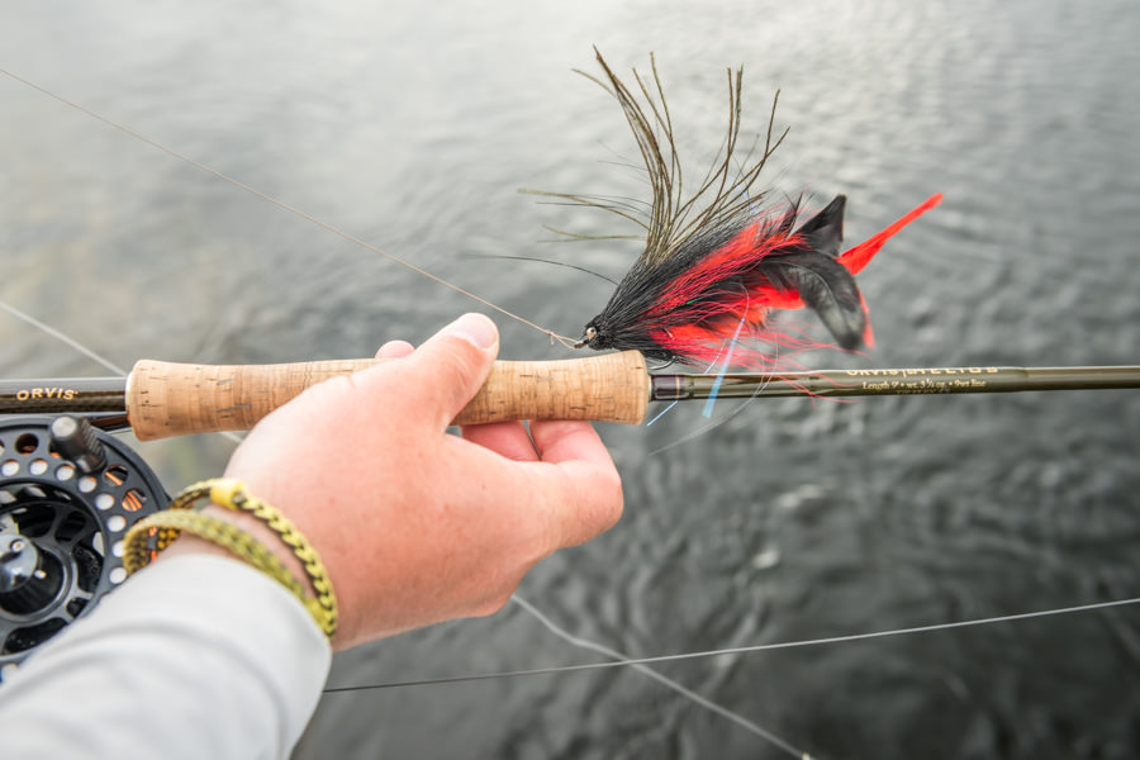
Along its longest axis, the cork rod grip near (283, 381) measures 20 cm.
